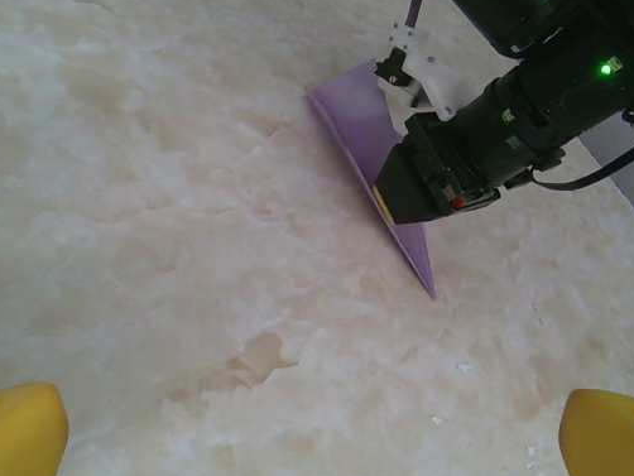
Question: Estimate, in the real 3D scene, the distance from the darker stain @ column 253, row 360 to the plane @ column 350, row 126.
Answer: 0.228 m.

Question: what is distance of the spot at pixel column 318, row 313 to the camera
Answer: 0.332 m.

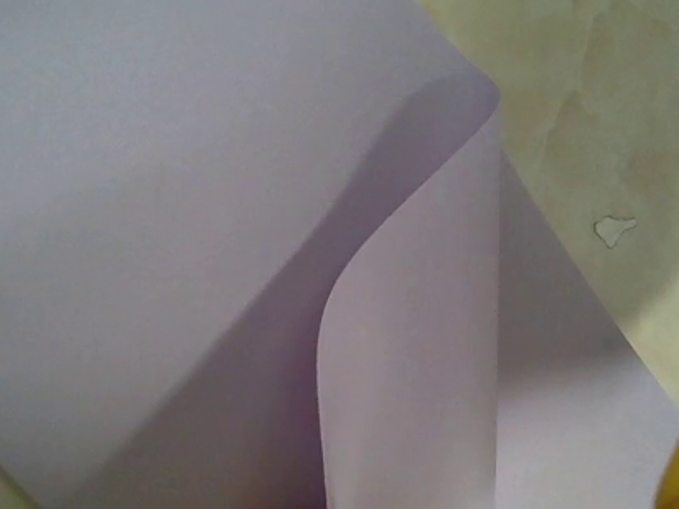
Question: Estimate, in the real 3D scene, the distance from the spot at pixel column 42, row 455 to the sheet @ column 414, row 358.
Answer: 0.058 m.

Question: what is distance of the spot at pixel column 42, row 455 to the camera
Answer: 0.074 m.

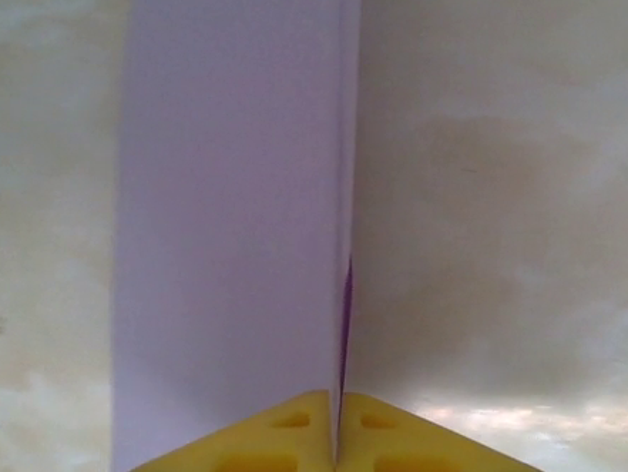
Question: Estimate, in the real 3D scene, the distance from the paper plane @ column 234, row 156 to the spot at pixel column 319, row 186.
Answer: 0.021 m.

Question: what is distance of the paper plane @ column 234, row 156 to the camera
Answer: 0.127 m.

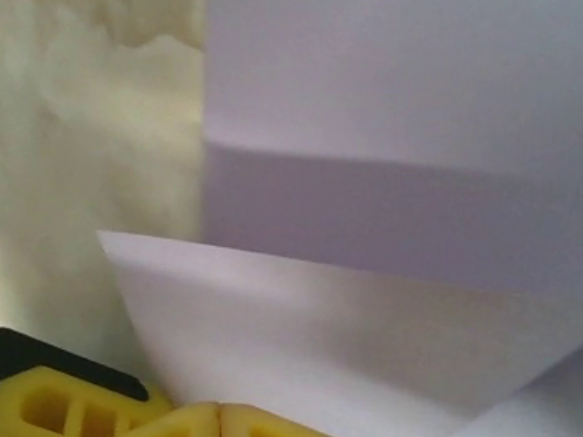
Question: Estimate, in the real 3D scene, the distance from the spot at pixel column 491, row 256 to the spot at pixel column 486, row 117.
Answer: 0.022 m.

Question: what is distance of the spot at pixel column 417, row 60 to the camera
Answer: 0.112 m.

